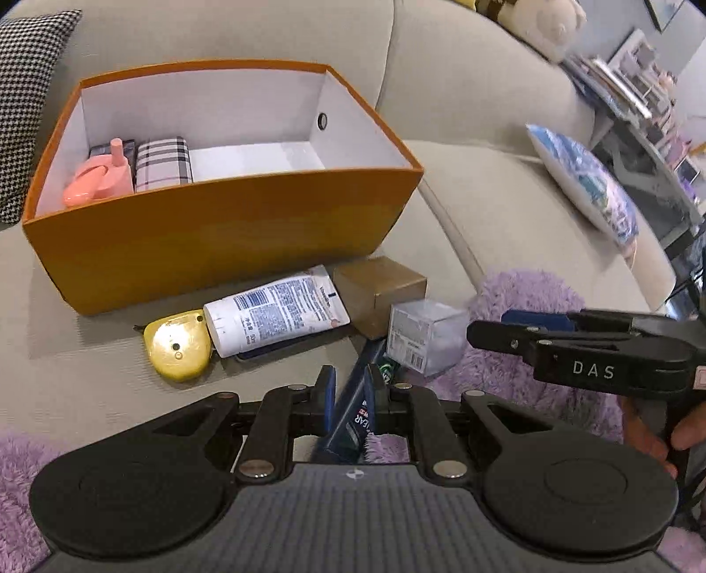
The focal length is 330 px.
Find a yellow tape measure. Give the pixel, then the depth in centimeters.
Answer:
(179, 348), 21.5 centimeters

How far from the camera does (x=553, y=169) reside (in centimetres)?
61.7

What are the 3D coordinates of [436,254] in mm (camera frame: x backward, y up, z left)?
(-392, 48, -97)

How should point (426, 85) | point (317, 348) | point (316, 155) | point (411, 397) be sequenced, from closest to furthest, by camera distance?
point (411, 397) < point (317, 348) < point (316, 155) < point (426, 85)

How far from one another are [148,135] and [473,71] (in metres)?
0.571

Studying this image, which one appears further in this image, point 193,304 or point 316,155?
point 316,155

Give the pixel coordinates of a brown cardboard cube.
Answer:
(382, 293)

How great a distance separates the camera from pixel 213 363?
0.233 m

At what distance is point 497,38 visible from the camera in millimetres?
486

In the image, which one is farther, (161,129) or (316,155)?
(316,155)

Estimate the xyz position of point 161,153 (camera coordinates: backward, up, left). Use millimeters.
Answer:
(-286, 150, 205)

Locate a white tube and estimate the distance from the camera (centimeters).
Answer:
[276, 313], 24.1 centimeters

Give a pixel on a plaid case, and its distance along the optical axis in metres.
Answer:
(162, 164), 0.279 metres

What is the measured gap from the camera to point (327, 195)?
228 millimetres

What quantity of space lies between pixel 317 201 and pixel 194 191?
88mm

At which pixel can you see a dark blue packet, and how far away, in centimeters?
[353,417], 22.7 centimeters

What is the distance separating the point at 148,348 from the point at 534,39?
0.929m

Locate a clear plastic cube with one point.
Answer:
(424, 337)

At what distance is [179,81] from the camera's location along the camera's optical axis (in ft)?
0.837

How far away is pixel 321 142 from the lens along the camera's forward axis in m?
0.371

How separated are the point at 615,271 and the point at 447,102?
1.746 feet

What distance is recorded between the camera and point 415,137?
1.850ft

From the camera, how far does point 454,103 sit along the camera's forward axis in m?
0.545
